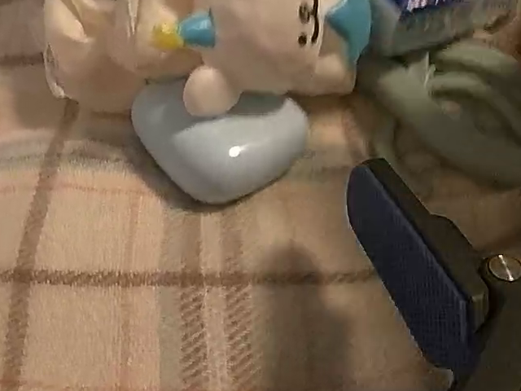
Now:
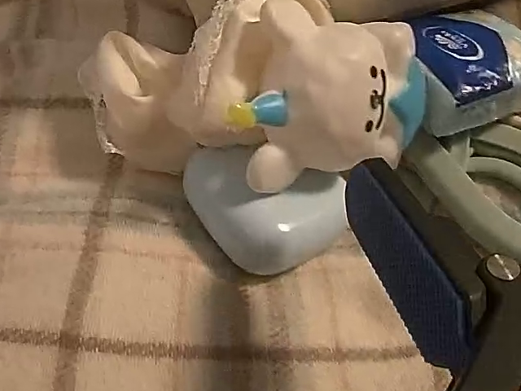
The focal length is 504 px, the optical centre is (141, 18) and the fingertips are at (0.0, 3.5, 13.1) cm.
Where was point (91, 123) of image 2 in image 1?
[44, 73]
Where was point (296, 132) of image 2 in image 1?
[230, 53]
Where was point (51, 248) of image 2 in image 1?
[7, 191]
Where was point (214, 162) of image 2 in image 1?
[157, 95]
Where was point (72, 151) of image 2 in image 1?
[30, 103]
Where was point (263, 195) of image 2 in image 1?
[203, 119]
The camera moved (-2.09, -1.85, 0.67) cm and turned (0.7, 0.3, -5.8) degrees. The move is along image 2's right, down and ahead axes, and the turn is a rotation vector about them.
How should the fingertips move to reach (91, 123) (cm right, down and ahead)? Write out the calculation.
Match in image 1: (44, 73)
Lens distortion: small
Corrected for the turn = (44, 73) rotated by (-0.7, -0.3, 5.8) degrees = (36, 69)
Disparity in x = 36 − 91 = -55 px
Pixels from centre = 36 − 141 = -105 px
Depth = (focal length × move right − pixels from centre × move ahead) ÷ disparity = (504 × (-2.09) − (-105) × 0.67) ÷ (-55) = (-1053.36 − (-70.35)) ÷ (-55) = -983.01 ÷ (-55) = 17.9 cm
Right of the camera = (x − centre x) × depth ÷ focal length = (91 − 141) × 17.9 ÷ 504 = -1.8 cm
Down from the camera = (y − centre y) × depth ÷ focal length = (123 − 18) × 17.9 ÷ 504 = 3.7 cm
Offset = (right, down, depth) − fingertips = (-1.8, 3.7, 17.9) − (0.0, 3.5, 13.1) = (-1.8, 0.2, 4.8) cm
If I closed now, would that point be between the fingertips? no
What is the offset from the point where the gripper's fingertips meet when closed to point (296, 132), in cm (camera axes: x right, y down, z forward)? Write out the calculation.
Match in image 1: (230, 53)
Lens distortion: too large to triangulate
Estimated depth ≈ 13.1 cm
Right of the camera ≈ 4.3 cm
Down from the camera ≈ 3.1 cm
Offset = (right, down, depth) − fingertips = (4.3, 3.1, 13.1) − (0.0, 3.5, 13.1) = (4.3, -0.4, 0.0) cm
If I closed now, would that point be between the fingertips? maybe
